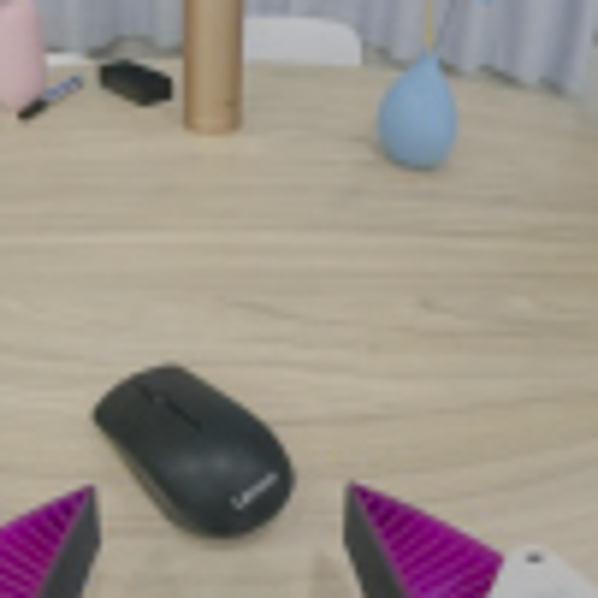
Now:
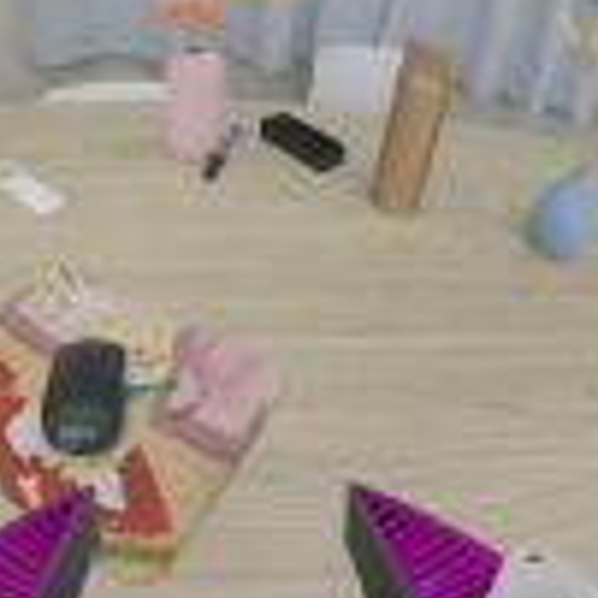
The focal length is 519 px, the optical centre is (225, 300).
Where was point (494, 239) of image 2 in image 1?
[331, 153]
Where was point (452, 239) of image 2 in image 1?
[271, 152]
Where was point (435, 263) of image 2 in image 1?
[233, 171]
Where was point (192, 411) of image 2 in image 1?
out of view
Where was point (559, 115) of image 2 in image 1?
[503, 80]
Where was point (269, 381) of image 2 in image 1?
out of view
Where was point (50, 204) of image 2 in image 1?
out of view
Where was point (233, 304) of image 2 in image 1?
out of view
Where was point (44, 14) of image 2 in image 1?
out of view
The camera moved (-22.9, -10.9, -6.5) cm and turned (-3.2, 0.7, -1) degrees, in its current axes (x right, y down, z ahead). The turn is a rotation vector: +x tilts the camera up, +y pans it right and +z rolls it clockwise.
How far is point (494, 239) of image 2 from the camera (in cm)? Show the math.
In image 1: (331, 153)
Lens distortion: too large to triangulate
Depth: about 59.0 cm
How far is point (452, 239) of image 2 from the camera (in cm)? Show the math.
In image 1: (271, 152)
Lens distortion: too large to triangulate
Depth: about 58.0 cm
